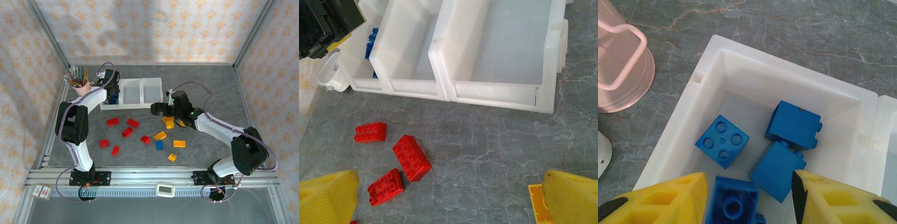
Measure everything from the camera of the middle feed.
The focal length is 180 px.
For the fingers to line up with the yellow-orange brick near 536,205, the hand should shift 7.7 cm right.
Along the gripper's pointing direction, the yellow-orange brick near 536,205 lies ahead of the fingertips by 4.0 cm.
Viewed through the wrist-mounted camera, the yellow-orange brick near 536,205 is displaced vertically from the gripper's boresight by 7.5 cm down.
